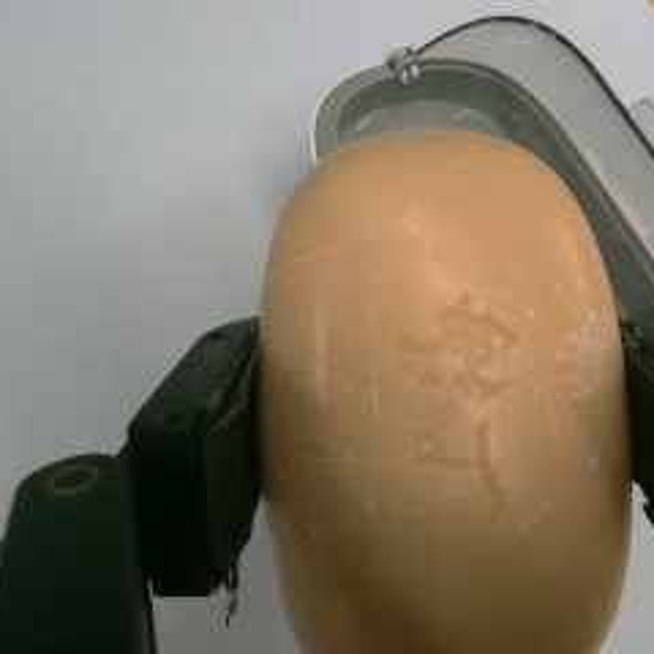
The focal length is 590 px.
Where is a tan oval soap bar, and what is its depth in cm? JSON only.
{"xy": [445, 421], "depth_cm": 7.3}
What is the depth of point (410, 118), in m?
0.186
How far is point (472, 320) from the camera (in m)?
0.076
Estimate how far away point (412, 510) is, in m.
0.072
